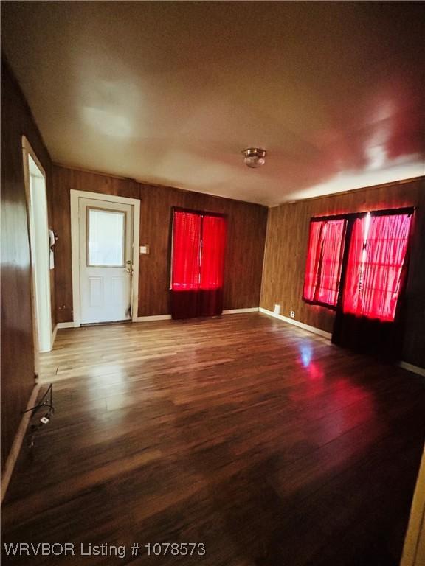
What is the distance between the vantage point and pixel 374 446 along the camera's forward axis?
1.75 m

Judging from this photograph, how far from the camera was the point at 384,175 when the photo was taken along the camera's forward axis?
298 centimetres

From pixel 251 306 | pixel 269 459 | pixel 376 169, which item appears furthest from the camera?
pixel 251 306

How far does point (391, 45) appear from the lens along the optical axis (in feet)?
3.87

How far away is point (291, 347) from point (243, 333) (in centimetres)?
83

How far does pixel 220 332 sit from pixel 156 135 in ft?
9.75

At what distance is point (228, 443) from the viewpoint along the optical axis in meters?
1.69

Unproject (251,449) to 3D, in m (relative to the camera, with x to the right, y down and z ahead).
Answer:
(0.28, 1.16, 1.65)

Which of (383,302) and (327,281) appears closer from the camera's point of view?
(383,302)

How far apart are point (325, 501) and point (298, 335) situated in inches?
115

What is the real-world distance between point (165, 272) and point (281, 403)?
3.04m

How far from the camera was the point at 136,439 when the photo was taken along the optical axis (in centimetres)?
167

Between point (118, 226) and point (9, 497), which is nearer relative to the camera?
point (9, 497)

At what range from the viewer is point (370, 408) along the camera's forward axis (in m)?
2.21

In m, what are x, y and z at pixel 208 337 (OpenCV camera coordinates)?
(-0.06, 0.87, 3.77)

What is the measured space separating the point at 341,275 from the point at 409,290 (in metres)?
0.88

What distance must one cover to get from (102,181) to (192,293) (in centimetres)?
245

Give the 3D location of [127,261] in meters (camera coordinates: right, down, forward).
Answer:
(-1.49, -0.37, 4.14)

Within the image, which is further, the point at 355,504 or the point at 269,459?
the point at 269,459

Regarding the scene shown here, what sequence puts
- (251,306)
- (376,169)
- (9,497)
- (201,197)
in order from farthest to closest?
(251,306), (201,197), (376,169), (9,497)

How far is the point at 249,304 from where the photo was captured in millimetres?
5598

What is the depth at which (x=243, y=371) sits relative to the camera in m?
2.75

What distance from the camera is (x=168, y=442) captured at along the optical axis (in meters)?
1.67
